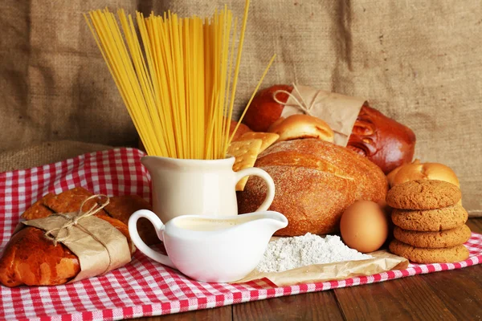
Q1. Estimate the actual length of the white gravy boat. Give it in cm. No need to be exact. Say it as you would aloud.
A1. Fourteen centimetres.

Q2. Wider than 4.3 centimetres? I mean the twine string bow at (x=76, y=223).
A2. Yes.

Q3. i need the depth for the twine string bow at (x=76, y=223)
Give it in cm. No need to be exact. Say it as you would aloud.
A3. Eighty-two centimetres.

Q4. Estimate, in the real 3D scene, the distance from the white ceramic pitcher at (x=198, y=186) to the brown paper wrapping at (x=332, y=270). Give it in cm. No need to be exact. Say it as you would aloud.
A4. Fifteen centimetres.

